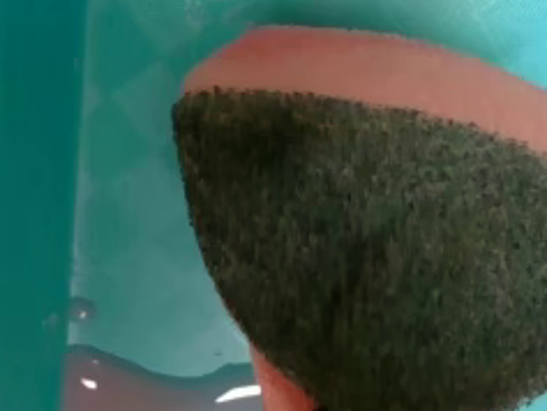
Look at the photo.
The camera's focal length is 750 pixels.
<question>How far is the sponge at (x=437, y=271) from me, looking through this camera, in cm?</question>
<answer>The depth is 7.4 cm.</answer>
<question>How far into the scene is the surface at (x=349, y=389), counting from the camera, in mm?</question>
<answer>Roughly 78 mm.</answer>
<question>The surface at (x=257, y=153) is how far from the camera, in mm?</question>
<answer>78 mm, roughly.</answer>
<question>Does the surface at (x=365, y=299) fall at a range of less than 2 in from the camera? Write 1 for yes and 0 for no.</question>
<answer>0</answer>
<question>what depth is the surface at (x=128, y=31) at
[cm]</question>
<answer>That's 13.4 cm.</answer>
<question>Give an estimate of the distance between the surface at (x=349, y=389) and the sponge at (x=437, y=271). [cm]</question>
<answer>Estimated: 1.6 cm.</answer>
